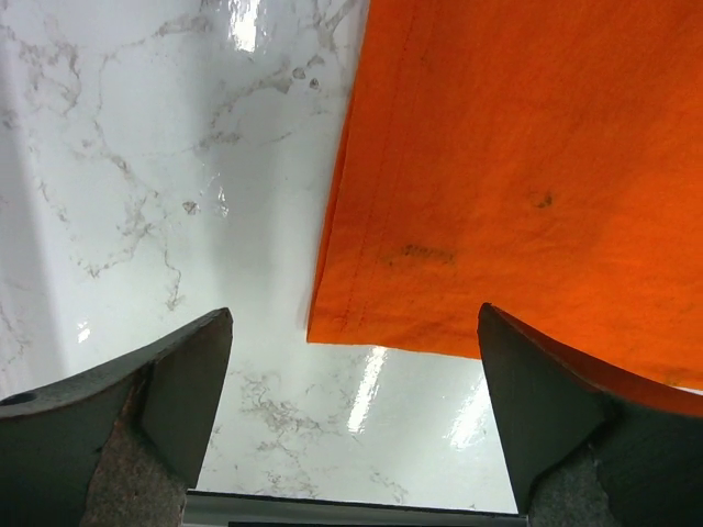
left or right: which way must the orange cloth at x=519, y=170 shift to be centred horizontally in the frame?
left
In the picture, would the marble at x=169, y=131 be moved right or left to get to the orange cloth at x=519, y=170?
right
